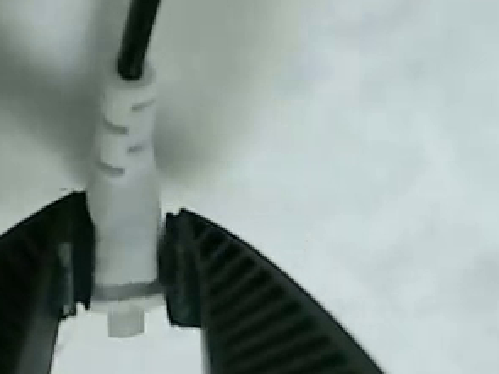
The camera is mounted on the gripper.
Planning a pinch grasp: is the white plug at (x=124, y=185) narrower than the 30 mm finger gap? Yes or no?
Yes.
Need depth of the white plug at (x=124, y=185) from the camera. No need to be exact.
5 in.
